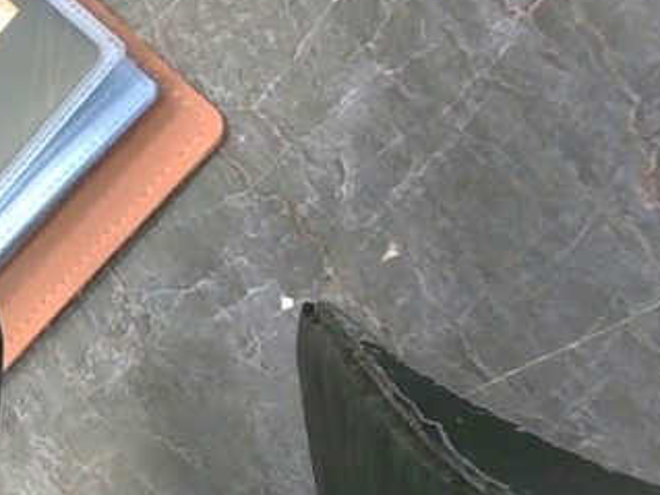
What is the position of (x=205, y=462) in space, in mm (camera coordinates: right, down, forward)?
(-27, 46, 192)

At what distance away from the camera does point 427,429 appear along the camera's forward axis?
0.094 meters

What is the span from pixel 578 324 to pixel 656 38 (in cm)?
5.9

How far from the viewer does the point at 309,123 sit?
7.65 inches

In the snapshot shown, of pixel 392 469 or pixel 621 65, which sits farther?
pixel 621 65

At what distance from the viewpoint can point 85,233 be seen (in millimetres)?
193

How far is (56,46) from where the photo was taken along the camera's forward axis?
0.179 m

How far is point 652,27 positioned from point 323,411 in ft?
0.366

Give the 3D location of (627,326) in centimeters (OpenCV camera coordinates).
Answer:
(5.7, 1.5, 19.0)

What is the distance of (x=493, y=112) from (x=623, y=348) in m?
0.053

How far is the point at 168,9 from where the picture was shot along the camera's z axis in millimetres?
197

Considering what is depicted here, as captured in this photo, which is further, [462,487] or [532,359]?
[532,359]

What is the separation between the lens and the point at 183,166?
7.59 inches

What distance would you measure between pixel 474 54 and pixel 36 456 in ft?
0.422

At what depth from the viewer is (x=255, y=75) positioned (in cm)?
19.5

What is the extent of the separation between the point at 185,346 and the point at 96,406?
2.4 cm

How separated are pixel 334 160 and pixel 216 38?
3.8 cm

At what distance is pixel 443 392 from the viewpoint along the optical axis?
0.108 meters

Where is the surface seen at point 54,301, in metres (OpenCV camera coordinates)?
(-0.061, 0.012, 0.192)

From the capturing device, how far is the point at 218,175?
0.195 m

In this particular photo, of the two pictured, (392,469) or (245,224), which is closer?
(392,469)
